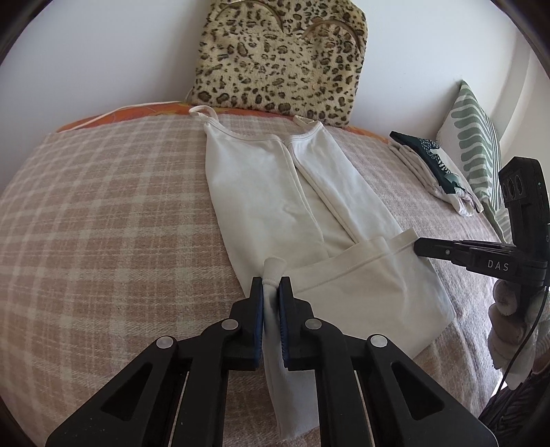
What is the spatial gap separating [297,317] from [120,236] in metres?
0.15

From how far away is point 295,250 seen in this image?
160 millimetres

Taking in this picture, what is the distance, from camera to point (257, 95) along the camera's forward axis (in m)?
0.36

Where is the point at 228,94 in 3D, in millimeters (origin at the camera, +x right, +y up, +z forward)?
(-80, 258, 345)

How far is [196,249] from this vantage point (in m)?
0.15

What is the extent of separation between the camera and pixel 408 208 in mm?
264

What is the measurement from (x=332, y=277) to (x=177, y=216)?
0.436ft

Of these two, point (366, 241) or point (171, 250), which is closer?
point (171, 250)

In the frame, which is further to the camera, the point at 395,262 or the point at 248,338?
the point at 395,262

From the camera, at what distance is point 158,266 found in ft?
0.44

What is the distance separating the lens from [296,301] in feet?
0.31

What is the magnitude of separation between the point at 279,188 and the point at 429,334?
0.20m

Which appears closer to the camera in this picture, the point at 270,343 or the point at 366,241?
the point at 270,343

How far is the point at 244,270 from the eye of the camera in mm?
145

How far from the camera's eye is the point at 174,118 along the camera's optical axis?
29.1cm

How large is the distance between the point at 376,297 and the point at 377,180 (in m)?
0.21

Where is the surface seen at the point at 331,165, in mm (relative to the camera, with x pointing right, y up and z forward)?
(78, 79, 253)

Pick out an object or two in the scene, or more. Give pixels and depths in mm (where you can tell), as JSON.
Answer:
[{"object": "leopard-print cushion", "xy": [278, 58], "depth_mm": 325}, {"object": "green-leaf pillow", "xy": [478, 144]}, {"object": "white camisole", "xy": [261, 186], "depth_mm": 197}, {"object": "bed", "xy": [103, 213], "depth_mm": 147}]
